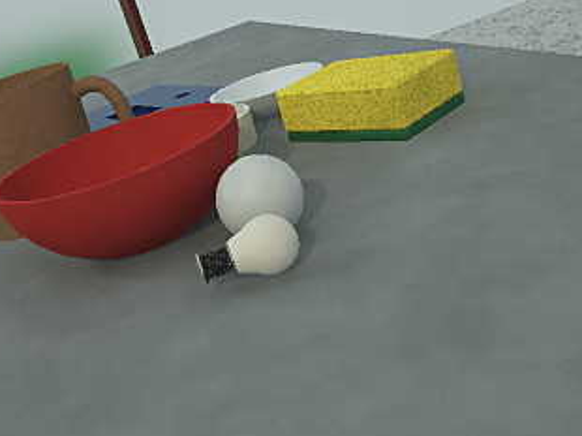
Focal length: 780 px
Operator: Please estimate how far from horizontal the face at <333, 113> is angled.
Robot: 90 deg
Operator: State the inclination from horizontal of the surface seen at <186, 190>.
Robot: 66 deg
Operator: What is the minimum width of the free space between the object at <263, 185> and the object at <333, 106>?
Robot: 3.7 inches
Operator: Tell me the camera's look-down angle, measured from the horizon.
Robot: 21 deg
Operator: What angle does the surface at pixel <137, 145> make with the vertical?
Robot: 20 deg
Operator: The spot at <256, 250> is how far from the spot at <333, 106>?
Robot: 6.8 inches
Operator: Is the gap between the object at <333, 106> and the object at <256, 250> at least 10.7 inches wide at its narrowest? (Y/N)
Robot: N
